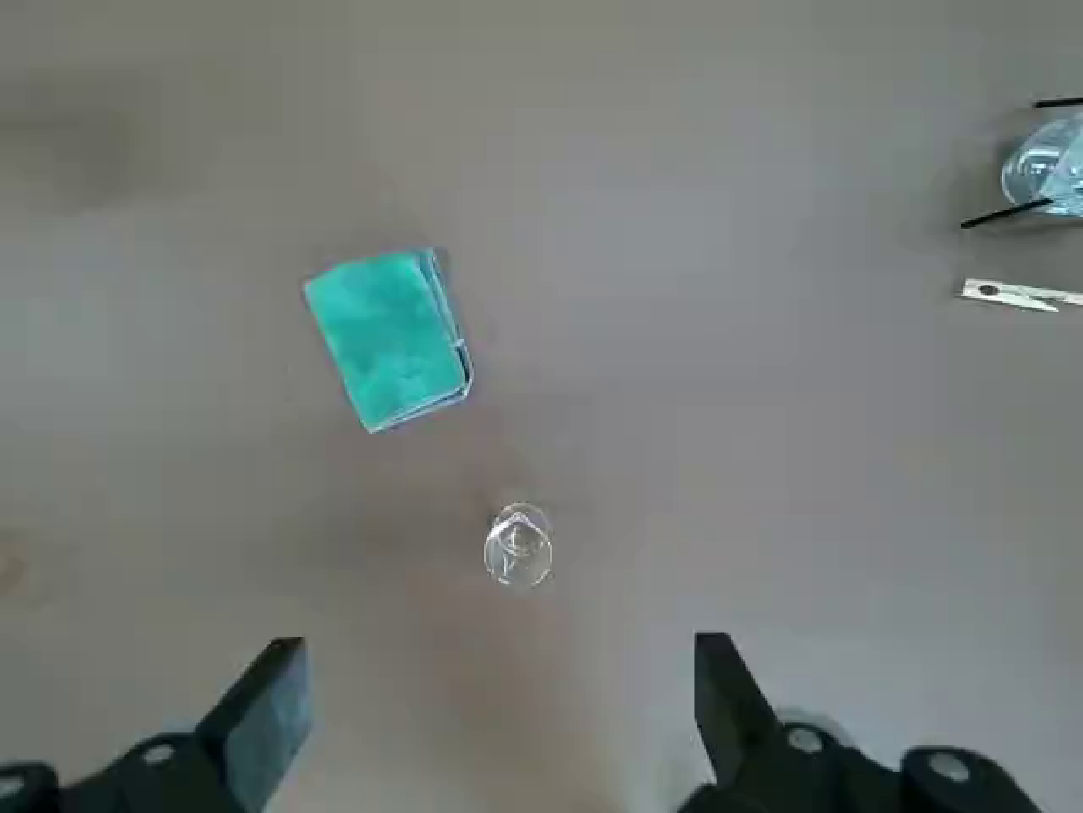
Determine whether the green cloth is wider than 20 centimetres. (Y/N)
N

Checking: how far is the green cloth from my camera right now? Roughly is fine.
Close to 58 centimetres.

